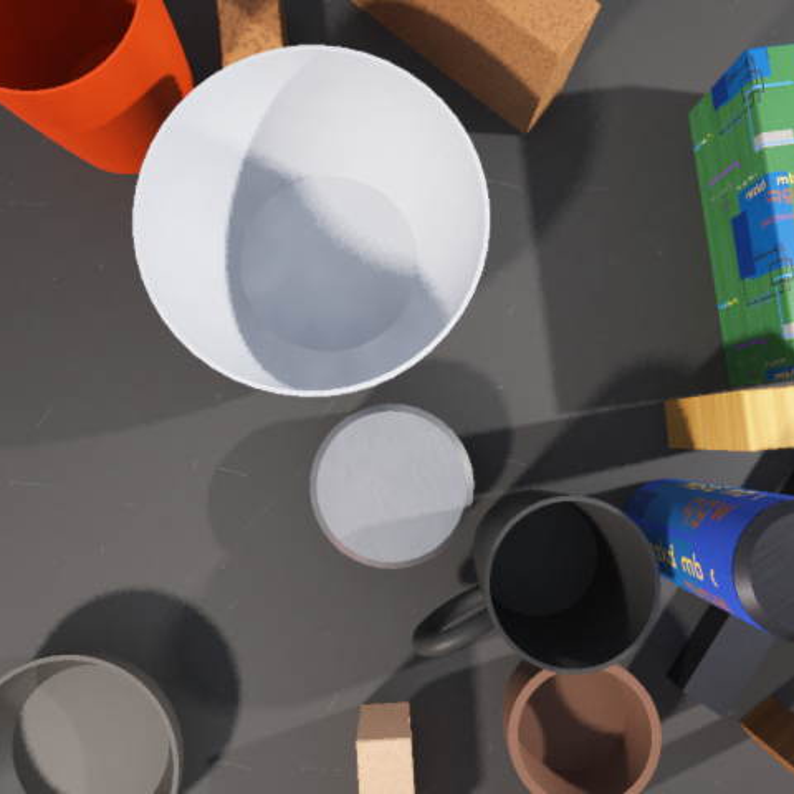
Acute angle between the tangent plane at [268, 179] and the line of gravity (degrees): 34
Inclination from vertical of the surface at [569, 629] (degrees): 2
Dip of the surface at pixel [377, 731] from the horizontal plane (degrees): 89
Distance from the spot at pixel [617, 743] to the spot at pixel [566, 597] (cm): 8.3
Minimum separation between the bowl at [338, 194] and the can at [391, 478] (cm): 1.7
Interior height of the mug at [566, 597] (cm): 7.6
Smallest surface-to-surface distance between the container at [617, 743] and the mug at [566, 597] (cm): 1.1
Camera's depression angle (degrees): 87
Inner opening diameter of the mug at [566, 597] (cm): 7.3
